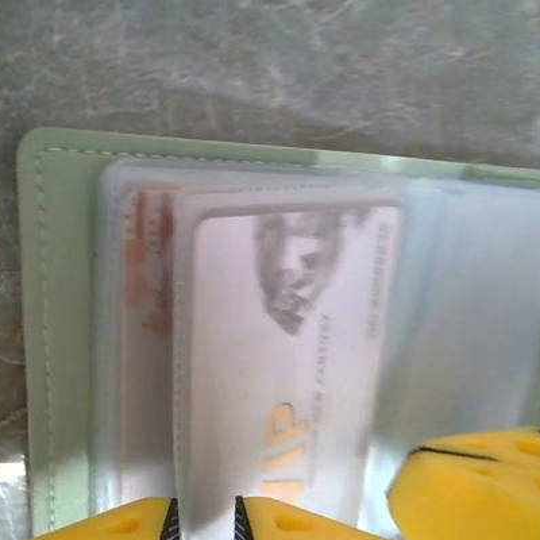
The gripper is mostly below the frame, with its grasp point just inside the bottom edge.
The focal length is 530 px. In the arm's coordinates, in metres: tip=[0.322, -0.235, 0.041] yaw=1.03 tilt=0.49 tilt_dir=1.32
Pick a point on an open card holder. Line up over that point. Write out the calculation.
Open card holder: at (51, 378)
Spot straight below the gripper: (196, 508)
Offset right in the picture ≈ -0.019 m
Offset up in the picture ≈ 0.021 m
Picture right, in the arm's axes = (cos(yaw), sin(yaw)) = (cos(1.03), sin(1.03)) = (0.515, 0.857)
Picture up, in the arm's axes = (-sin(yaw), cos(yaw)) = (-0.857, 0.515)
Move = offset right * picture right + offset up * picture up = -0.019 * (0.515, 0.857) + 0.021 * (-0.857, 0.515) = (-0.028, -0.005) m
Goal = tip + move = (0.322, -0.235) + (-0.028, -0.005) = (0.294, -0.240) m
Length of the move = sqrt((-0.028)^2 + (-0.005)^2) = 0.028 m
Lined up before the move (within 0.02 m)? 0.028 >= 0.02, so no
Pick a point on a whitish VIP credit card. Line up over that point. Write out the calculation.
Whitish VIP credit card: at (301, 338)
Spot straight below the gripper: (196, 508)
Offset right in the picture ≈ 0.025 m
Offset up in the picture ≈ 0.028 m
Picture right, in the arm's axes = (cos(yaw), sin(yaw)) = (cos(1.03), sin(1.03)) = (0.515, 0.857)
Picture up, in the arm's axes = (-sin(yaw), cos(yaw)) = (-0.857, 0.515)
Move = offset right * picture right + offset up * picture up = 0.025 * (0.515, 0.857) + 0.028 * (-0.857, 0.515) = (-0.011, 0.036) m
Goal = tip + move = (0.322, -0.235) + (-0.011, 0.036) = (0.311, -0.199) m
Length of the move = sqrt((-0.011)^2 + 0.036^2) = 0.038 m
Lined up before the move (within 0.02 m)? 0.038 >= 0.02, so no
